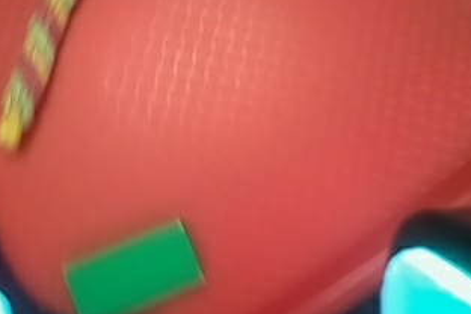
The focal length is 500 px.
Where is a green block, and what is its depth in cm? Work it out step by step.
Pixel: (148, 269)
Opposite edges: (75, 301), (193, 252)
Size in the image = sqrt((193 - 75)**2 + (301 - 252)**2) = 128 px
Physical size ~ 6.1 cm
Depth = focal length * physical size / size in the image = 500 * 6.1 / 128 = 23.8 cm
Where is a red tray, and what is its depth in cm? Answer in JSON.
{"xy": [280, 98], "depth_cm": 25.9}
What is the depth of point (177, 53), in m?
0.264
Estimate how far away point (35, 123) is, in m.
0.260
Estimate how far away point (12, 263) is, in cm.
24.9
